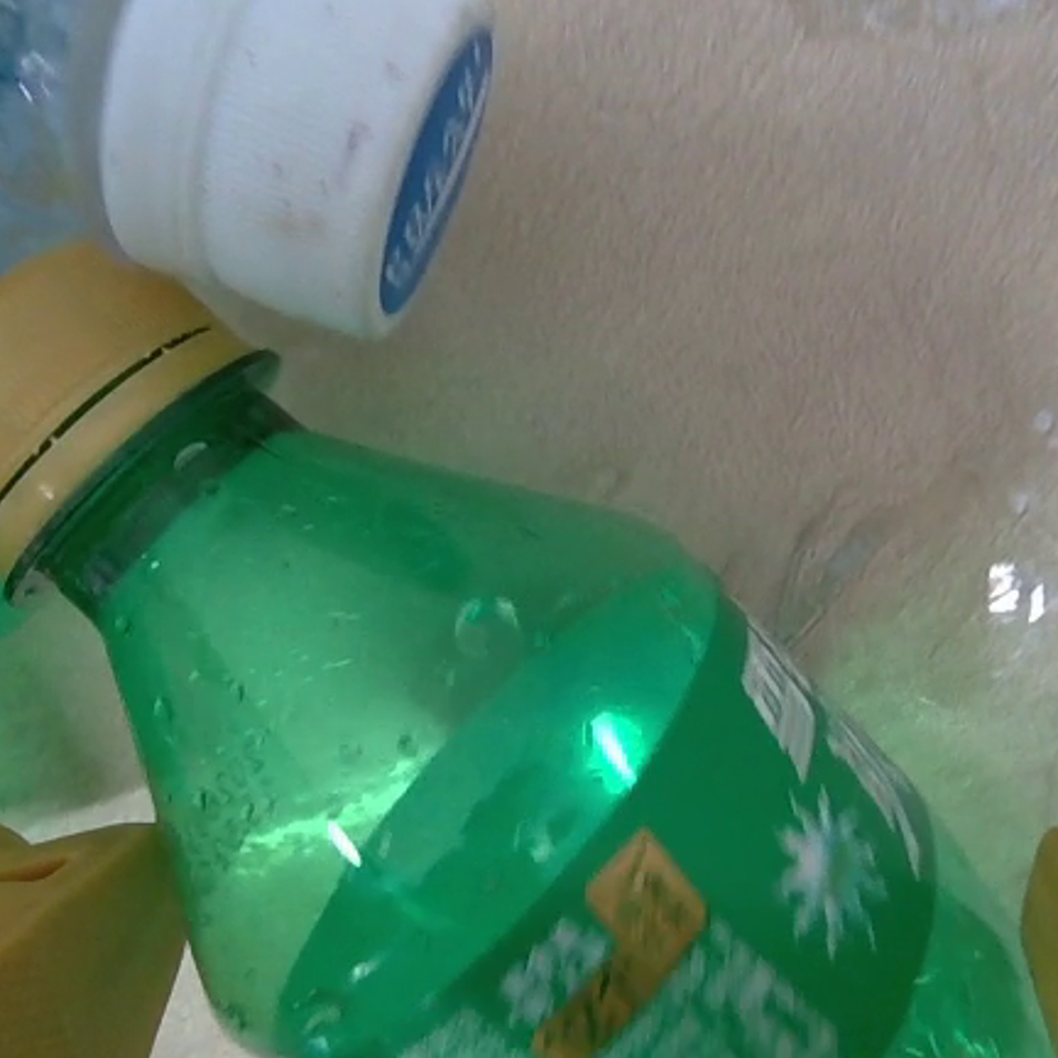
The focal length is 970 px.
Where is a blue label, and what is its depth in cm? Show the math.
Location: (437, 172)
Edge pixels: (388, 314), (483, 31)
Size in pixels = sqrt((483 - 388)^2 + (314 - 31)^2) = 299 px
Physical size ≈ 2.3 cm
Depth = focal length * physical size / size in pixels = 970 * 2.3 / 299 = 7.5 cm
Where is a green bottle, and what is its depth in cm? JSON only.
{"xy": [530, 841], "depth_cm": 6.6}
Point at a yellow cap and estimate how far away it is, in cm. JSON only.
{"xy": [77, 346], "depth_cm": 7.5}
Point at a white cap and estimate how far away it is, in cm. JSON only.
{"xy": [295, 94], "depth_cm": 6.5}
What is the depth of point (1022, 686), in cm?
12.4
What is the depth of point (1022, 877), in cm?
13.3
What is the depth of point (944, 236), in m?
0.108
